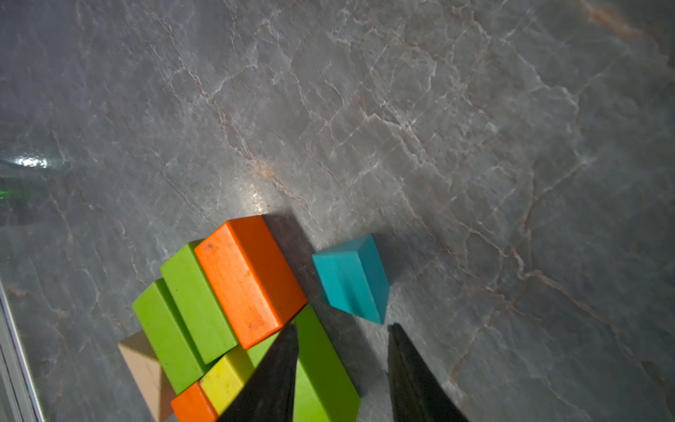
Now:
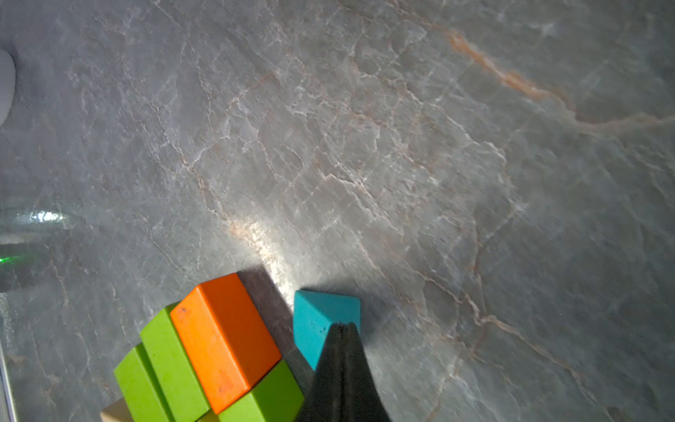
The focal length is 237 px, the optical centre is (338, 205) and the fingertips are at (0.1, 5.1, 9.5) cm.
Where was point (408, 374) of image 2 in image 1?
[441, 323]
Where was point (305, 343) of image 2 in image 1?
[333, 289]
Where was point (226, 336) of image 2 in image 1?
[257, 274]
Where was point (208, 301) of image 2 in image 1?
[237, 238]
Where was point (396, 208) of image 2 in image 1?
[446, 155]
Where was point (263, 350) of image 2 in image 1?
[291, 293]
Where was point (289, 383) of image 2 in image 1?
[315, 325]
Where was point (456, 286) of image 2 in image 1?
[503, 239]
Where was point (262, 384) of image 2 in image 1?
[292, 323]
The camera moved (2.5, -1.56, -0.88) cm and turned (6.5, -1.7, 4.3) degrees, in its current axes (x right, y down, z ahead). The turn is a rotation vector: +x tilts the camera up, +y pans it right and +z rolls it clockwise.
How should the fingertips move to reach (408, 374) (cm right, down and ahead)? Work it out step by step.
In image 1: (441, 323)
Lens distortion: small
With the camera's turn undone = (441, 323) rotated by (-6.5, 1.7, -4.3) degrees = (467, 352)
Parallax in x = 467 - 408 = 59 px
Pixels from centre = 467 - 338 = 129 px
Depth = (focal length · move right - pixels from centre · move ahead) / parallax = (237 · 2.5 - 129 · (-0.88)) / 59 = (592.5 - (-113.52)) / 59 = 706.02 / 59 = 12.0 cm
Right of the camera ≈ 3.5 cm
Down from the camera ≈ 8.0 cm
Offset = (right, down, depth) - fingertips = (3.5, 8.0, 12.0) - (0.1, 5.1, 9.5) = (3.4, 2.9, 2.5) cm
Would the fingertips close on that exact spot? no
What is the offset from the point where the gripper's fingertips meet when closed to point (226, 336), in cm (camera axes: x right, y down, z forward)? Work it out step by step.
In image 1: (257, 274)
Lens distortion: small
With the camera's turn undone = (257, 274) rotated by (-6.5, 1.7, -4.3) degrees = (268, 309)
Parallax in x = 268 - 226 = 42 px
Pixels from centre = 268 - 338 = -70 px
Depth = (focal length · move right - pixels from centre · move ahead) / parallax = (237 · 2.5 - (-70) · (-0.88)) / 42 = (592.5 - 61.6) / 42 = 530.9 / 42 = 12.6 cm
Right of the camera ≈ -6.0 cm
Down from the camera ≈ 6.5 cm
Offset = (right, down, depth) - fingertips = (-6.0, 6.5, 12.6) - (0.1, 5.1, 9.5) = (-6.1, 1.4, 3.1) cm
Would the fingertips close on that exact spot? no
